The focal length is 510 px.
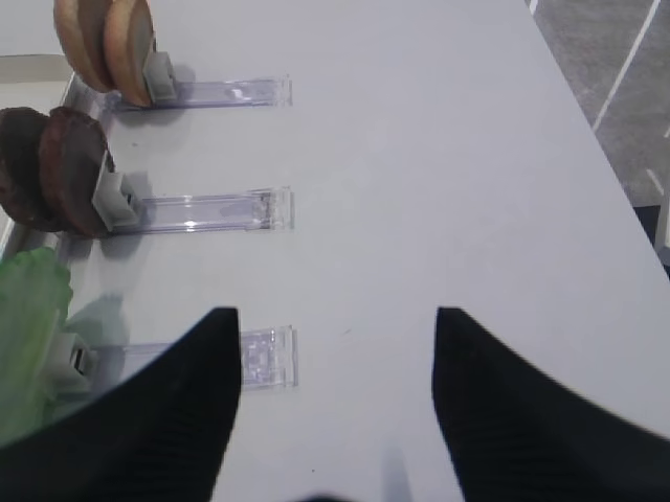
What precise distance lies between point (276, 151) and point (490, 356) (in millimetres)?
379

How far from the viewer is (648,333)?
0.344m

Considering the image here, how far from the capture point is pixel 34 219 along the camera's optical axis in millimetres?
341

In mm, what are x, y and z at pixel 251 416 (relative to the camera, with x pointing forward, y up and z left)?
(314, -111, 53)

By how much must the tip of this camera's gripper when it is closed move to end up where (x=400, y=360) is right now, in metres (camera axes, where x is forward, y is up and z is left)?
(0.212, -0.057, -0.041)

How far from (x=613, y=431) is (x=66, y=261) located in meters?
0.394

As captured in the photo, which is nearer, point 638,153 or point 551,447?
point 551,447

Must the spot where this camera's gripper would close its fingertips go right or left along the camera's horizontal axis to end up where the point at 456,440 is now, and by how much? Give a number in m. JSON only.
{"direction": "right", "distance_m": 0.025}

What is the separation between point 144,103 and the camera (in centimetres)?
45.5

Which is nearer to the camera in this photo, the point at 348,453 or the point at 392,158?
the point at 348,453

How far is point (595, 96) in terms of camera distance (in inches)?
69.72

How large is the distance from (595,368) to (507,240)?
108 mm

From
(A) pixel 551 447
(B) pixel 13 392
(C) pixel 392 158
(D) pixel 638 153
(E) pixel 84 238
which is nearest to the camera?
(A) pixel 551 447

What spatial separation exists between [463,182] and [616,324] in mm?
155

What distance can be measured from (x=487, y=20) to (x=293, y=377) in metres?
0.453

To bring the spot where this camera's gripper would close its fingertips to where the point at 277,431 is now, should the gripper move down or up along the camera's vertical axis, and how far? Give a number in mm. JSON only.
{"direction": "down", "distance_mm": 93}

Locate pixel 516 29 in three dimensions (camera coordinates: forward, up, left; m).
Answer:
(0.559, 0.223, -0.194)

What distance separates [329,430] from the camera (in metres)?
0.308

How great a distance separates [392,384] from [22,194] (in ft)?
0.877

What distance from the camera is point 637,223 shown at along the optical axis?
0.399 m

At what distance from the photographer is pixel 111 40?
0.413 meters

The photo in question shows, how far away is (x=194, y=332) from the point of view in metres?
0.104

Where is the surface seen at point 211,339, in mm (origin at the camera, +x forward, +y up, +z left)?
(99, -20, 24)

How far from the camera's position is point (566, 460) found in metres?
0.060

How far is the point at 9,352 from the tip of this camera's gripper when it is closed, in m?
0.212

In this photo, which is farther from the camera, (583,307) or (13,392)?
(583,307)

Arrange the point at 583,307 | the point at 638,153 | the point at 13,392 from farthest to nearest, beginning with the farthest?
the point at 638,153 → the point at 583,307 → the point at 13,392
